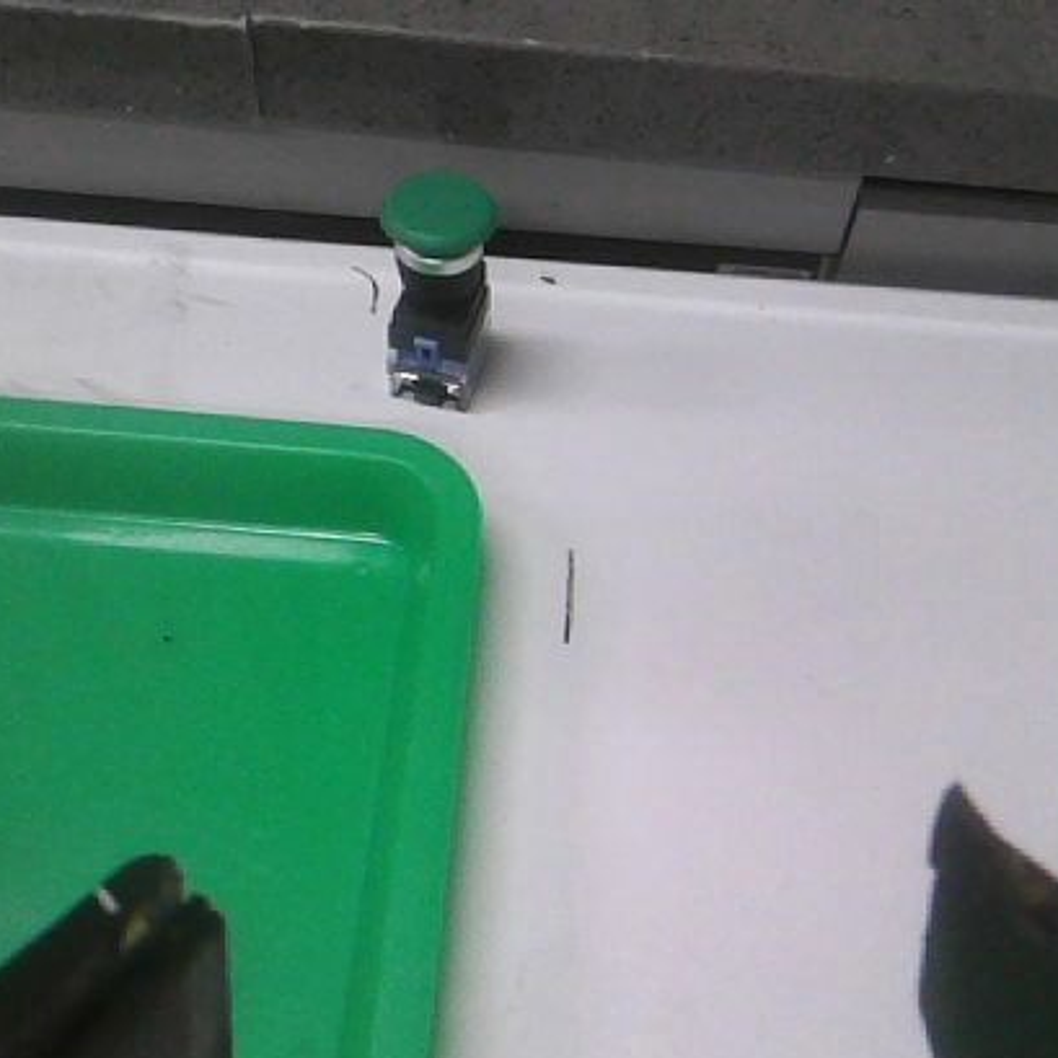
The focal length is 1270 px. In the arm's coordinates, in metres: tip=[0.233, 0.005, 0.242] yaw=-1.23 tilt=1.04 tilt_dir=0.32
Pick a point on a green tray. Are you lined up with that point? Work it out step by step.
Green tray: pixel (40, 640)
Going straight down, the gripper lands: below the picture
Gap right in the picture: about -0.151 m
Gap up in the picture: about 0.186 m
Picture right, in the arm's axes = (cos(yaw), sin(yaw)) = (cos(-1.23), sin(-1.23)) = (0.334, -0.942)
Picture up, in the arm's axes = (-sin(yaw), cos(yaw)) = (0.942, 0.334)
Move = gap right * picture right + gap up * picture up = -0.151 * (0.334, -0.942) + 0.186 * (0.942, 0.334) = (0.125, 0.204) m
New position = tip + move = (0.233, 0.005) + (0.125, 0.204) = (0.358, 0.209) m
Distance to move = sqrt(0.125^2 + 0.204^2) = 0.239 m
Lined up (within 0.02 m)? 0.239 >= 0.02, so no
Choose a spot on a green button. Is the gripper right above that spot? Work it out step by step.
Green button: pixel (435, 213)
Going straight down, the gripper lands: below the picture
Gap right in the picture: about -0.033 m
Gap up in the picture: about 0.307 m
Picture right, in the arm's axes = (cos(yaw), sin(yaw)) = (cos(-1.23), sin(-1.23)) = (0.334, -0.942)
Picture up, in the arm's axes = (-sin(yaw), cos(yaw)) = (0.942, 0.334)
Move = gap right * picture right + gap up * picture up = -0.033 * (0.334, -0.942) + 0.307 * (0.942, 0.334) = (0.278, 0.134) m
New position = tip + move = (0.233, 0.005) + (0.278, 0.134) = (0.511, 0.139) m
Distance to move = sqrt(0.278^2 + 0.134^2) = 0.309 m
Lined up (within 0.02 m)? 0.309 >= 0.02, so no
